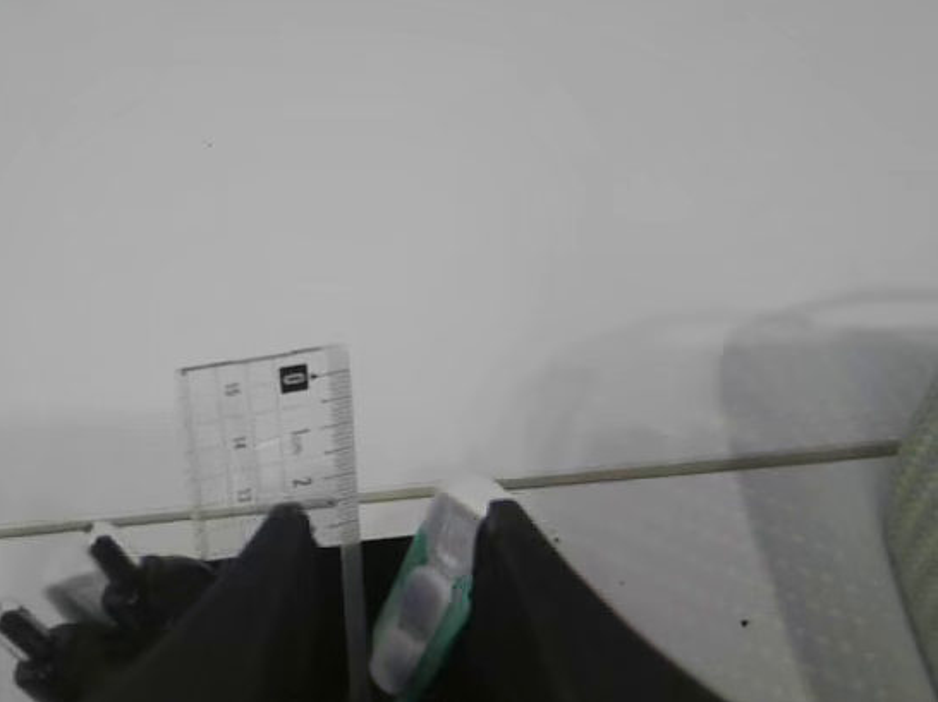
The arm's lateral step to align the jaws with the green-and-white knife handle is 6 millimeters to the right.
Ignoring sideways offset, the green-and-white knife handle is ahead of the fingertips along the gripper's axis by 20 millimeters.
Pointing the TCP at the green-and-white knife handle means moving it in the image down.
